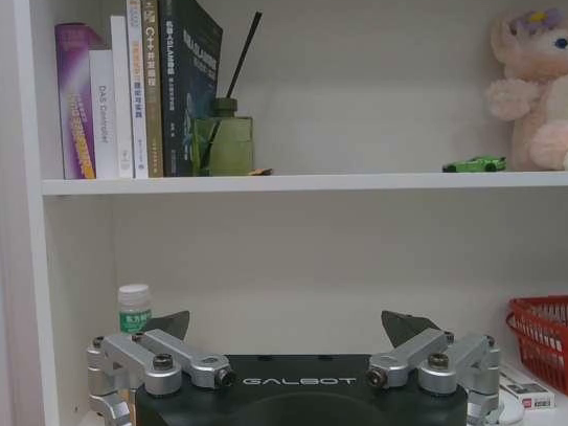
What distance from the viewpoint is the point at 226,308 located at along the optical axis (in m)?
0.746

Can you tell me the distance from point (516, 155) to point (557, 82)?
121mm

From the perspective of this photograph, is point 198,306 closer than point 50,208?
No

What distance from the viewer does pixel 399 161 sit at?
750 millimetres

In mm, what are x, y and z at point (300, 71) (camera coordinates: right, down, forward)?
(28, -246, 727)

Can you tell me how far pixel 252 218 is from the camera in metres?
0.738

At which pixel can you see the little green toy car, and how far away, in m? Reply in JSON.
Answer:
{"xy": [475, 162], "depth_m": 0.578}

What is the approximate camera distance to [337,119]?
2.420 ft

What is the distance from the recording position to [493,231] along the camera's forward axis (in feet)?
2.536

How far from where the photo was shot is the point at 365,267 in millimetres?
760

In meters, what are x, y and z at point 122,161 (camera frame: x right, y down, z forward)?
(-0.212, -0.067, 0.534)

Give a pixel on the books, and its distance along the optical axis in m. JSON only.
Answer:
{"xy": [127, 82], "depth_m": 0.527}

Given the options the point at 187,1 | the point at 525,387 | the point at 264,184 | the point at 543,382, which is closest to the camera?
the point at 264,184

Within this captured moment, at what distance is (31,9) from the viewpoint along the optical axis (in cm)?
46.9

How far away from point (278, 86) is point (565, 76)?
0.447 m

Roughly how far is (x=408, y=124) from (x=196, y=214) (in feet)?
1.346

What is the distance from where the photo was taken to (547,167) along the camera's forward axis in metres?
0.616

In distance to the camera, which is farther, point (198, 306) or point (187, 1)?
point (198, 306)

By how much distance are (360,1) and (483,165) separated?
36.5cm
